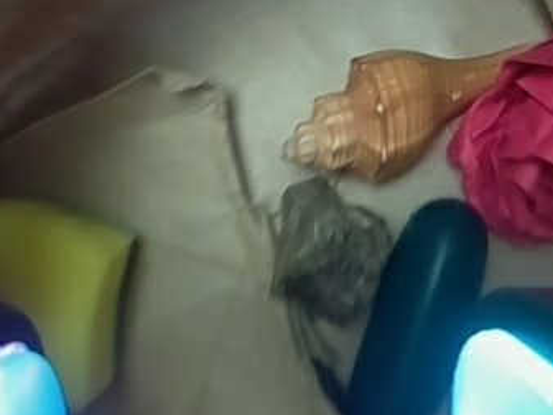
1. How far is the point at 425,41 from where the picture was taken (meters)? No need to be exact.
0.17 m
2. How far is the point at 262,328 from where the picture was taken (meters)? No need to be exact.
0.17 m
3. How far is the point at 102,274 from where the picture was taken (meters)? No need to be exact.
0.16 m
4. How far is the point at 32,275 from where the picture was taken (meters)? No need to be exact.
0.16 m
5. How far is the point at 404,86 from where the picture was taken (meters)? No need to be exact.
0.14 m
6. How far is the point at 74,241 from where the picture was taken (meters)? No need to be exact.
0.16 m
